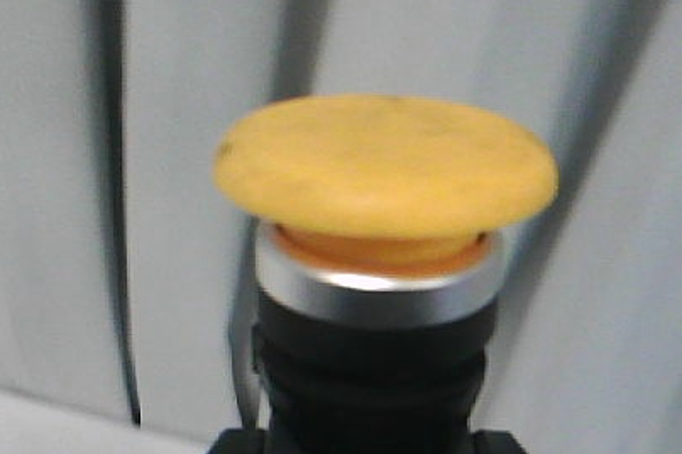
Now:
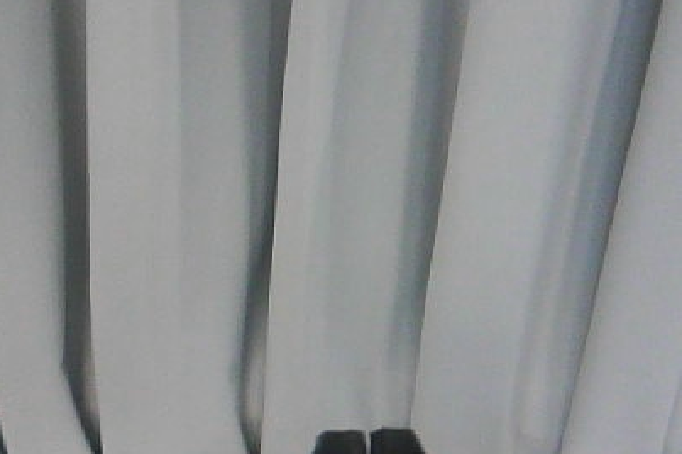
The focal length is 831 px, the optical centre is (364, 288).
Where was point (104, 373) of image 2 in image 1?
hidden
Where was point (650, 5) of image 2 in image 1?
out of view
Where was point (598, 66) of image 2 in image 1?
out of view
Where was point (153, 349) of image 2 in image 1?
hidden
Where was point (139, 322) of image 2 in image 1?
hidden
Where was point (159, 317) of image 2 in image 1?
hidden
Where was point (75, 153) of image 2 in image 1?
[297, 53]
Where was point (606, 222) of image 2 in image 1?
out of view
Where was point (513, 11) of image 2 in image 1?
out of view
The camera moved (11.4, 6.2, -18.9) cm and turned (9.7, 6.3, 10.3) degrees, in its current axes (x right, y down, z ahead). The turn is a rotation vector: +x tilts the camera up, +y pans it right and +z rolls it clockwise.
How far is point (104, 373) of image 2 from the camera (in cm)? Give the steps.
In image 1: hidden, so can't triangulate
Estimated depth ≈ 63.7 cm
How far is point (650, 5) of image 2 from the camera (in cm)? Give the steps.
In image 1: out of view, so can't triangulate
Estimated depth ≈ 53.8 cm
